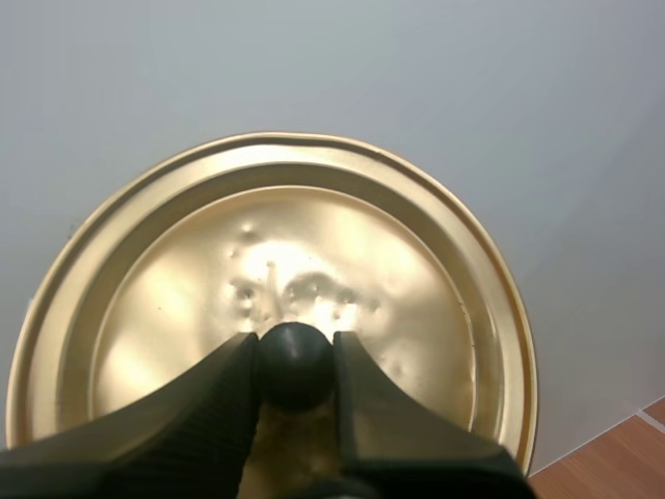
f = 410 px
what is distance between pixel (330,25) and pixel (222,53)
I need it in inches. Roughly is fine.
3 in.
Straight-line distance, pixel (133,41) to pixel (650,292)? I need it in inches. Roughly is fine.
24 in.
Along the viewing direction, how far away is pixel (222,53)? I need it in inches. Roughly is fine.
11 in.
